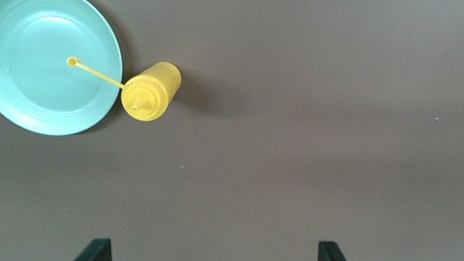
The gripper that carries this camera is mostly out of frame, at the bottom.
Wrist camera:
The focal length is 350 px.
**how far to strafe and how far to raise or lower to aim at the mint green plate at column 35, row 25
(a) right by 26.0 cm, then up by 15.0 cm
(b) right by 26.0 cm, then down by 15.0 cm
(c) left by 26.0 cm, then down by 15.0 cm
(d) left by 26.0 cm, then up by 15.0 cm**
(d)

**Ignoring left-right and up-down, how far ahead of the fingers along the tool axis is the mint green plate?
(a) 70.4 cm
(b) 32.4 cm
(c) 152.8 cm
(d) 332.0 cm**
(b)

